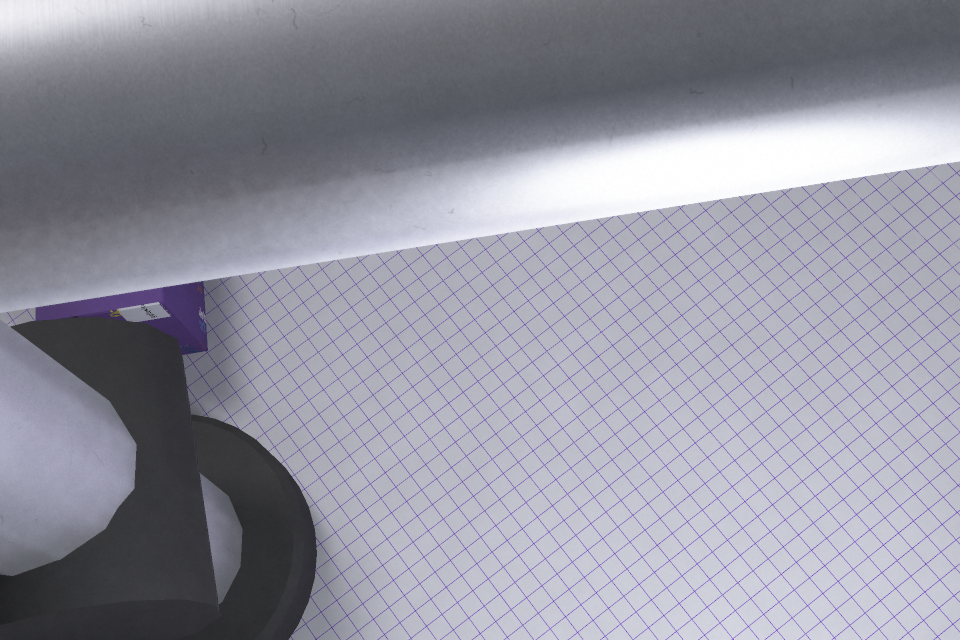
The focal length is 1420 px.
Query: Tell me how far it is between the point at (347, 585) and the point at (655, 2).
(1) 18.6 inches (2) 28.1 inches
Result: (1) 18.6 inches
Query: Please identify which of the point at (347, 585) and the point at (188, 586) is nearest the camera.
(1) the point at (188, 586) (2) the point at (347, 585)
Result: (1) the point at (188, 586)
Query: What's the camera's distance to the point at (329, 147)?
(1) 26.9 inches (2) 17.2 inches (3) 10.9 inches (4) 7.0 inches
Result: (3) 10.9 inches
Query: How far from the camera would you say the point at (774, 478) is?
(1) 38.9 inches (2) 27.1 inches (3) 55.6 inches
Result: (2) 27.1 inches
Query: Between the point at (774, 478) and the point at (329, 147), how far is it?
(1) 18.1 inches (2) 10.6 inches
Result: (1) 18.1 inches
